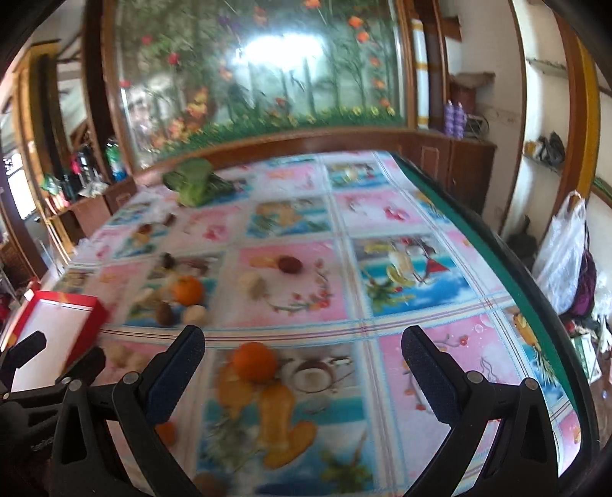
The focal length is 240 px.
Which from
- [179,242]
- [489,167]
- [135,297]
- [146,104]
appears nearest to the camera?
[135,297]

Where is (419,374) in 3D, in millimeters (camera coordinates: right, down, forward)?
(49, 49, 83)

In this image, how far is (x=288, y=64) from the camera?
0.972 metres

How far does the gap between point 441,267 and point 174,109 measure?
150.6 centimetres

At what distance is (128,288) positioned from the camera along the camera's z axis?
27.2 cm

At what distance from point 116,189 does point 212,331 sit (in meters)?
1.544

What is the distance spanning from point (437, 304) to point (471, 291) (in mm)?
52

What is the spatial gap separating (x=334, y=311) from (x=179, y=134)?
1.416 m

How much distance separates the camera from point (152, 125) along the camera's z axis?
1070mm

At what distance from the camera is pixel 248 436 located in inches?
5.17

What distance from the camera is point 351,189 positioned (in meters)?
0.435

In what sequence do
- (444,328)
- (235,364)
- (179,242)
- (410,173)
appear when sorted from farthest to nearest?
(410,173)
(179,242)
(444,328)
(235,364)

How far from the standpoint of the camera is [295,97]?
1.102 meters

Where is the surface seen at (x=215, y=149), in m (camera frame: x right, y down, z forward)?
(-0.489, -0.606, 1.148)

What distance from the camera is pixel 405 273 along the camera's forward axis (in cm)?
24.5

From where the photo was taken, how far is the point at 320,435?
0.129 m

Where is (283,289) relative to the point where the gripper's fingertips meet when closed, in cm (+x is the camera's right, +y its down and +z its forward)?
(-2.2, -0.3, 11.8)

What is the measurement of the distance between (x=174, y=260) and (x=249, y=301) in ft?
0.516

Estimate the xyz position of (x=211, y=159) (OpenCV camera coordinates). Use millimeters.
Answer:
(-516, -556, 1176)

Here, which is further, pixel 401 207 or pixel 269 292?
pixel 401 207

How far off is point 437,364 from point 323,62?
1.456m

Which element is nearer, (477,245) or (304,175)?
(477,245)

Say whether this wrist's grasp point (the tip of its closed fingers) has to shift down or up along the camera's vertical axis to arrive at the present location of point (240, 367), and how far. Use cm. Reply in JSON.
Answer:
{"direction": "down", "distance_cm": 4.4}

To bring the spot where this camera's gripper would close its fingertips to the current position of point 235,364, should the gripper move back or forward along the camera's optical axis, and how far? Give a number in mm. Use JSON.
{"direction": "forward", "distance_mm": 32}

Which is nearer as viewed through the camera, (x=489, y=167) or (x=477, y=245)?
(x=477, y=245)

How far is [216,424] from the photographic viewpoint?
5.43 inches

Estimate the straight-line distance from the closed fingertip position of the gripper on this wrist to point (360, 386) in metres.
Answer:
0.079
